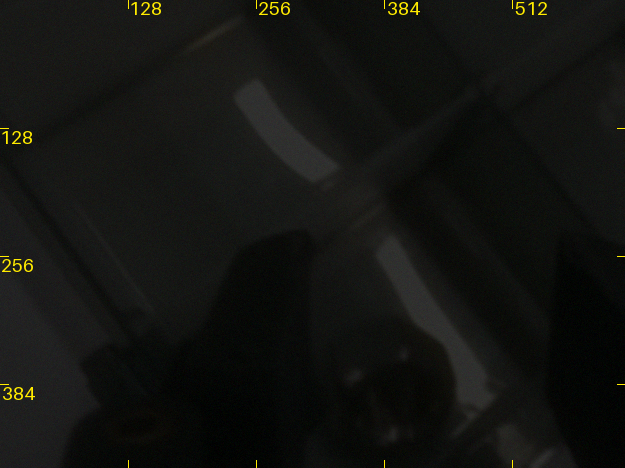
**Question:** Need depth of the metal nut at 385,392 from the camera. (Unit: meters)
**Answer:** I'd say 0.142 meters.

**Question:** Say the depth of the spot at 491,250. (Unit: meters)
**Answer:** Somewhere near 0.155 meters.

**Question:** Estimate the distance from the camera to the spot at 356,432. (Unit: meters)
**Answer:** That's 0.141 meters.

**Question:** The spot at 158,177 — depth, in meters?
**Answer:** Its depth is about 0.154 meters.

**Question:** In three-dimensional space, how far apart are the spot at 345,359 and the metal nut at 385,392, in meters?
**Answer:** Somewhere around 0.010 meters.

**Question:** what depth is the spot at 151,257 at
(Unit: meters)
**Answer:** 0.151 meters from the camera.

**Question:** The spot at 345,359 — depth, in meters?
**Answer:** Looks like 0.145 meters.

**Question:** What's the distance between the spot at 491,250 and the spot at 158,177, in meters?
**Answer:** They're about 0.066 meters apart.

